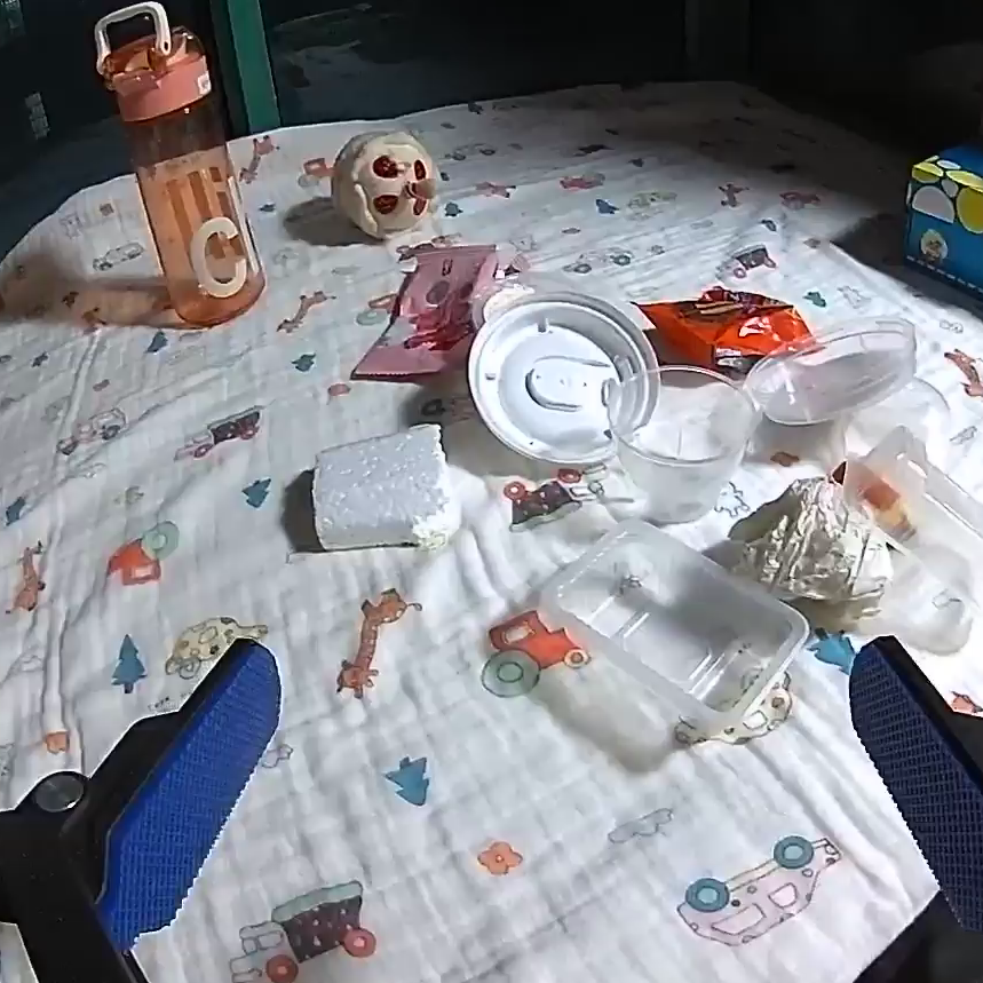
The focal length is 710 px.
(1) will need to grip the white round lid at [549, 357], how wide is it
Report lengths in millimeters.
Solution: I'd estimate 76 millimeters.
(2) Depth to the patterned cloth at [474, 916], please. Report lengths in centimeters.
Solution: Depth: 19.1 centimeters.
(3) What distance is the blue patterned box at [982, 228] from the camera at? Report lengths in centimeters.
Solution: I'd say 41.4 centimeters.
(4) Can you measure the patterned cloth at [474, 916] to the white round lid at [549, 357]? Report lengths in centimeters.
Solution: About 26.6 centimeters apart.
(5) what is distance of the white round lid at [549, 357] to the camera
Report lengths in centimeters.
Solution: Its depth is about 36.7 centimeters.
